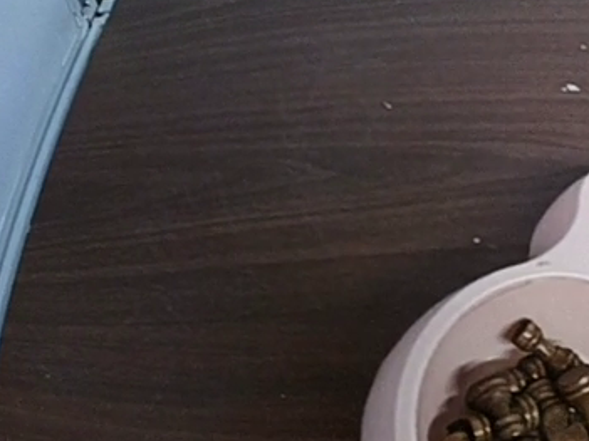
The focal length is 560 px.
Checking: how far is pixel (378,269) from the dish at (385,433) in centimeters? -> approximately 10.5 centimetres
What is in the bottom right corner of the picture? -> A pale pink bowl of chess pieces
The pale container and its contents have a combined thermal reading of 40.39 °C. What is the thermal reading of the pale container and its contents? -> 40.39 °C
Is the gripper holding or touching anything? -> Nothing that can be seen
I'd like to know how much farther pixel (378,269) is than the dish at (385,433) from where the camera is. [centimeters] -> approximately 8.9 centimetres
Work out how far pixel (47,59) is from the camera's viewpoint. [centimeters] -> approximately 43.6 centimetres
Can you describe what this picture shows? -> A dark wood-grain surface with a pale pink bowl of bronze-coloured chess pieces at the lower right and part of a light blue object at the upper left.
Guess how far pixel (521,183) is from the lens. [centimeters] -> approximately 30.6 centimetres
